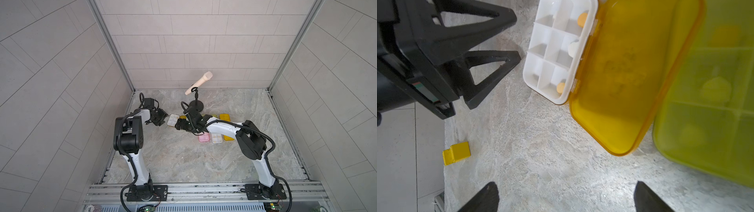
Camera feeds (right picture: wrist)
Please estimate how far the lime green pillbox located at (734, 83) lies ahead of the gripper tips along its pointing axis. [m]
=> 0.013 metres.
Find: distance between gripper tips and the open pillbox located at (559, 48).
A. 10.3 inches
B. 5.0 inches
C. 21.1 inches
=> B
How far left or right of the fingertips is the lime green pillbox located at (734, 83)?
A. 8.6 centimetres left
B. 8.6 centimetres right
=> B
